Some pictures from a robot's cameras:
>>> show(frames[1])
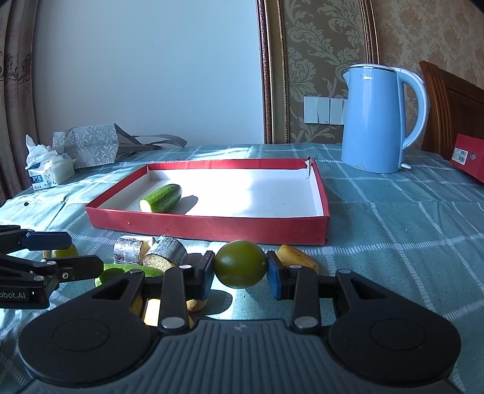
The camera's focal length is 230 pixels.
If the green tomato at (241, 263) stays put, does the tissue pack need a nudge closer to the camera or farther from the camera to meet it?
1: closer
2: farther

1: closer

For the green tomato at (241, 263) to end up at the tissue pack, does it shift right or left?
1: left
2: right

1: left

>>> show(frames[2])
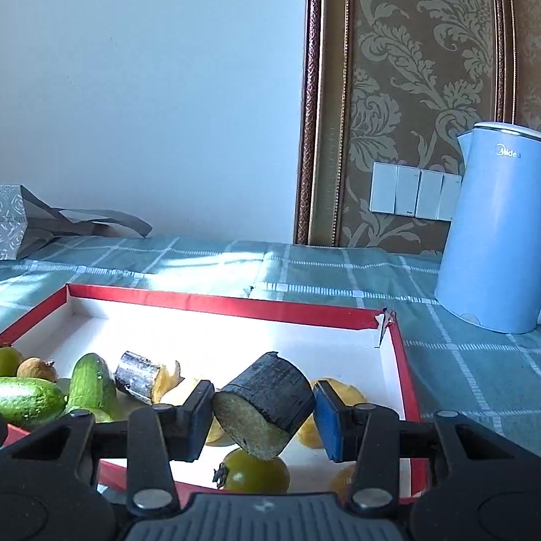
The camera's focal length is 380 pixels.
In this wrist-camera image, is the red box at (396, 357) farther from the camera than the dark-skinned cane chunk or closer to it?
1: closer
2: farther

2: farther

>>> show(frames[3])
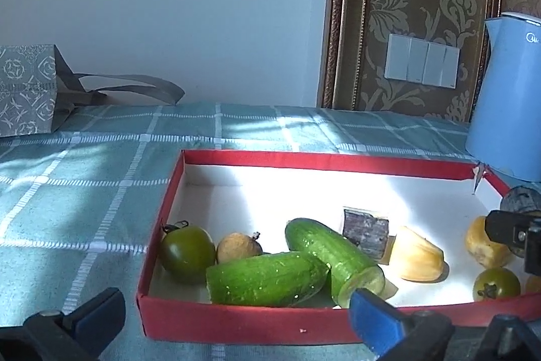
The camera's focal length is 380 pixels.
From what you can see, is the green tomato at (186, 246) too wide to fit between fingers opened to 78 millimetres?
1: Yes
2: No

2: No

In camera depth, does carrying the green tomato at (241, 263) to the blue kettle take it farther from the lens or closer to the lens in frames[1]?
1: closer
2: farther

2: farther

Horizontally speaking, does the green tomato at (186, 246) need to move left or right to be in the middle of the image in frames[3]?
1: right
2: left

1: right

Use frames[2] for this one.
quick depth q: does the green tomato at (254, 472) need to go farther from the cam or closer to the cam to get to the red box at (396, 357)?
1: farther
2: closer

1: farther

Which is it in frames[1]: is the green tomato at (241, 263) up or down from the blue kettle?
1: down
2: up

1: down

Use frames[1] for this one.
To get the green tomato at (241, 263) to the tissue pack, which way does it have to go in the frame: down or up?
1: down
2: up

2: up

